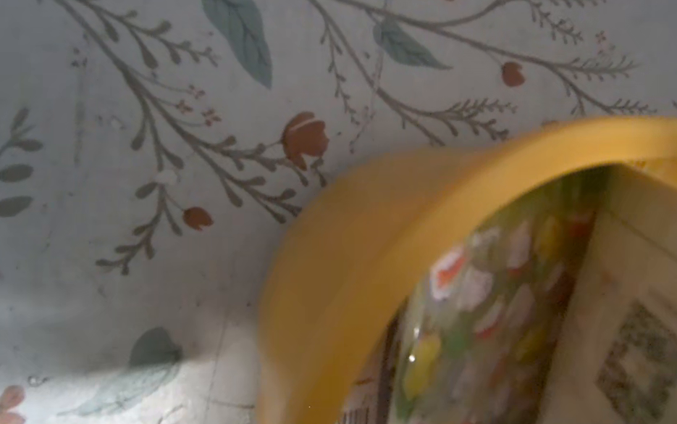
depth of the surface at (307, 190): 4.7 in
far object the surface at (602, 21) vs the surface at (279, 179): the surface at (602, 21)
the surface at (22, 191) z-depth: 3.9 in
